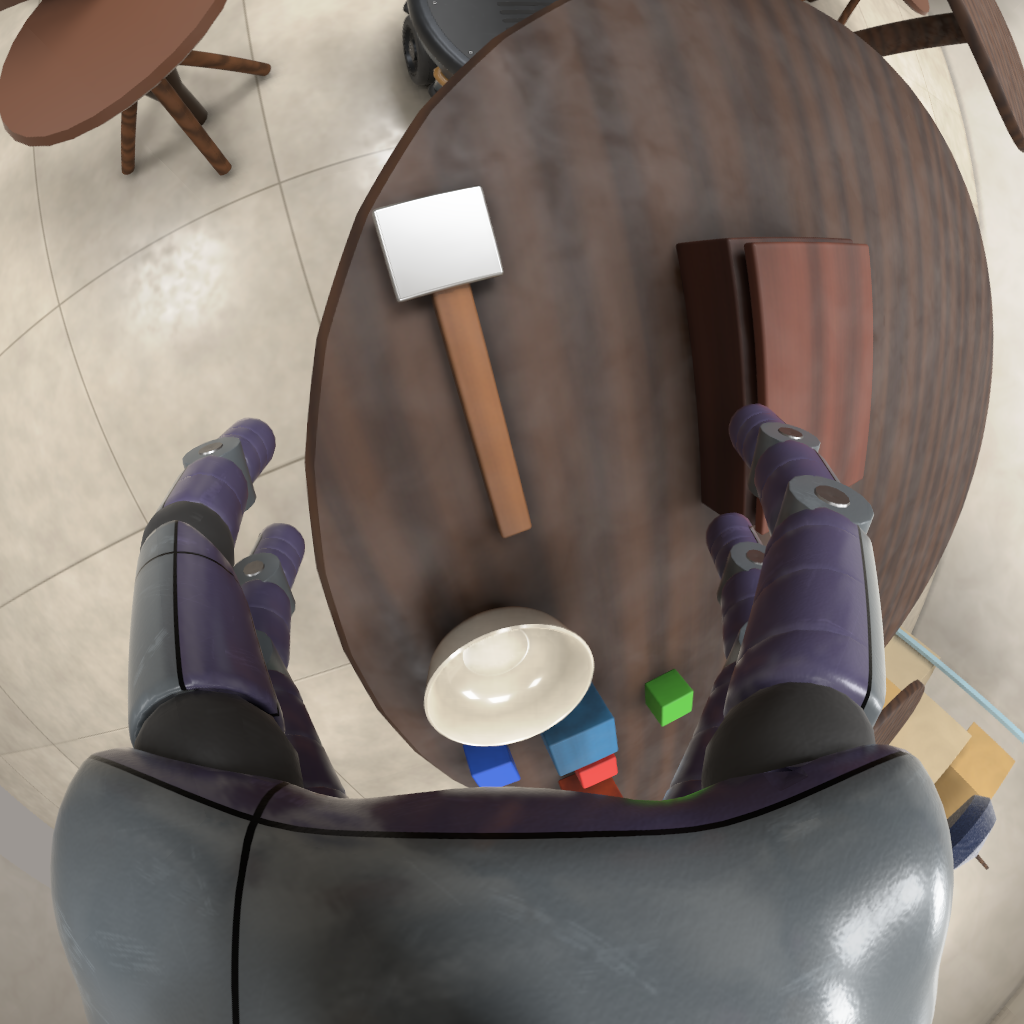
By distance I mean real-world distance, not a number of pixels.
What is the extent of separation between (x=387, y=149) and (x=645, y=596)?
0.970 metres

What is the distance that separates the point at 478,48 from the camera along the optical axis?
463 millimetres

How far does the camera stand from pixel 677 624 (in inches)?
13.36

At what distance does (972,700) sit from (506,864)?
4687 mm

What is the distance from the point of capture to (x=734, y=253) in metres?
0.176

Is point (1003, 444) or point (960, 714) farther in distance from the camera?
point (960, 714)

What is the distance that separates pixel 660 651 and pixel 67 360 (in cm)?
127.2

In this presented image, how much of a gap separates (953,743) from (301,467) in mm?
3443

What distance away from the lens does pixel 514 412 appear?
0.228 metres

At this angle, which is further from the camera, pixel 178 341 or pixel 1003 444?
pixel 1003 444

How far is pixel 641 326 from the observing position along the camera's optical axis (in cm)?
22.7

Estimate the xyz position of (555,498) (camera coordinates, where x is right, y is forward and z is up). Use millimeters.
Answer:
(25, 256, 8)

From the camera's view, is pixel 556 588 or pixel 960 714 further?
pixel 960 714

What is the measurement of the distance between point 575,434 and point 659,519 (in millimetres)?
89

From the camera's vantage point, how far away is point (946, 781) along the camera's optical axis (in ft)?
4.766

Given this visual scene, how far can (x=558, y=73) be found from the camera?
0.153 meters

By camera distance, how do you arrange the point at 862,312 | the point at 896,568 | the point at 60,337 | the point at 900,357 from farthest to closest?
the point at 60,337, the point at 896,568, the point at 900,357, the point at 862,312

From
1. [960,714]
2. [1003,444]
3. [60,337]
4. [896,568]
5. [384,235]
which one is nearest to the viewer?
[384,235]

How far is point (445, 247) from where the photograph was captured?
17.1 centimetres

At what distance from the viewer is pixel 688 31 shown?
147 mm

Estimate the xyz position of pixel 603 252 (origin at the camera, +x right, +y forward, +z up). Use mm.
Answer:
(47, 204, 134)

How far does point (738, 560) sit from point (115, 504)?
4.102 ft

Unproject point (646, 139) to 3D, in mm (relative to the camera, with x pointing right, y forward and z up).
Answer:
(73, 180, 203)
